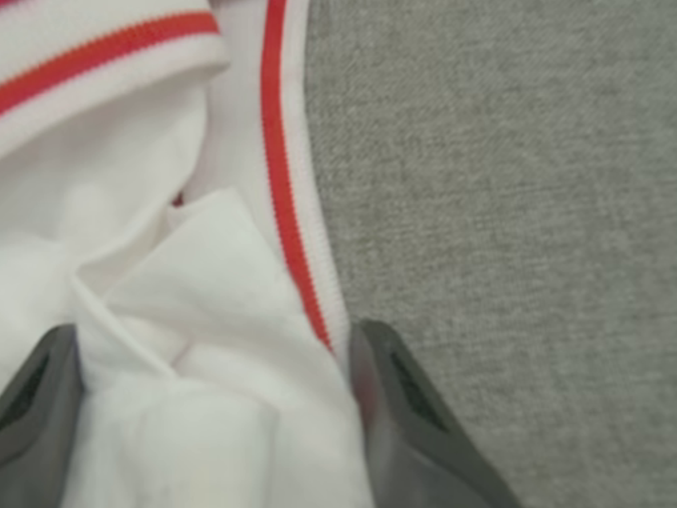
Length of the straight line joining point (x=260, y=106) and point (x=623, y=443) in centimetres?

~7.2 centimeters

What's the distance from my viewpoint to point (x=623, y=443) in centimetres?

~9.4 centimeters

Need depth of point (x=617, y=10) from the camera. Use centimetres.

~12.6 centimeters

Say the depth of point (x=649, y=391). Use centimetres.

~9.7 centimeters

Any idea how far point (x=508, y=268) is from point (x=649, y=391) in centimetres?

~2.4 centimeters

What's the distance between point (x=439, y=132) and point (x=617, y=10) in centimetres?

~4.3 centimeters

